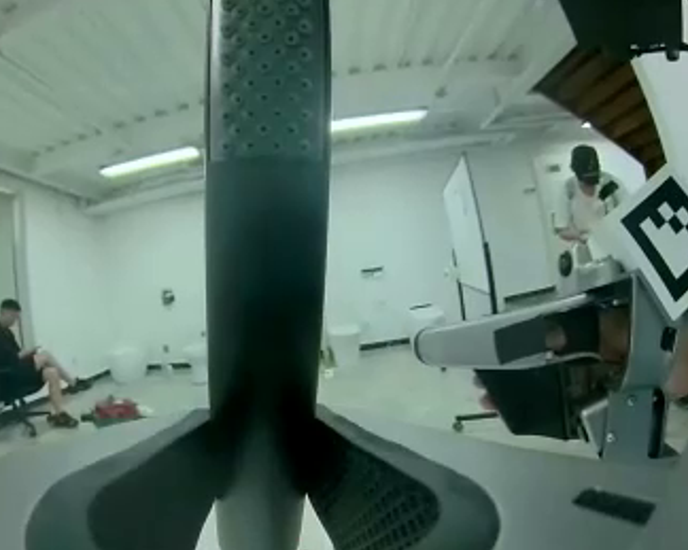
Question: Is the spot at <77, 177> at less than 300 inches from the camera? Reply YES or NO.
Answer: YES

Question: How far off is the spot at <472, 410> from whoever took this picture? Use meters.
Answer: approximately 2.45 meters

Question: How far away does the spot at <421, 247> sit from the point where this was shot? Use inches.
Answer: approximately 184 inches

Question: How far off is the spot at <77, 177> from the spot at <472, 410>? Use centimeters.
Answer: approximately 533 centimeters

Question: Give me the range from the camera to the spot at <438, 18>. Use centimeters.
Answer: approximately 228 centimeters

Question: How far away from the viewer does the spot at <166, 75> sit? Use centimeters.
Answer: approximately 215 centimeters

